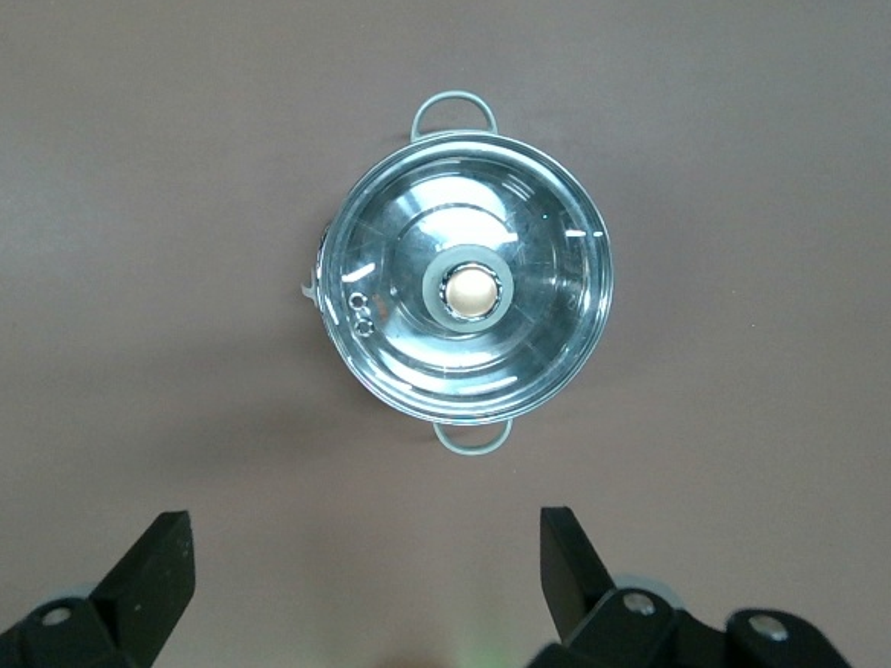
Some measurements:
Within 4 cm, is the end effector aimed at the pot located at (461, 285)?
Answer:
No
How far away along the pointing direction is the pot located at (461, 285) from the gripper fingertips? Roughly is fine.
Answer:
Approx. 0.28 m.
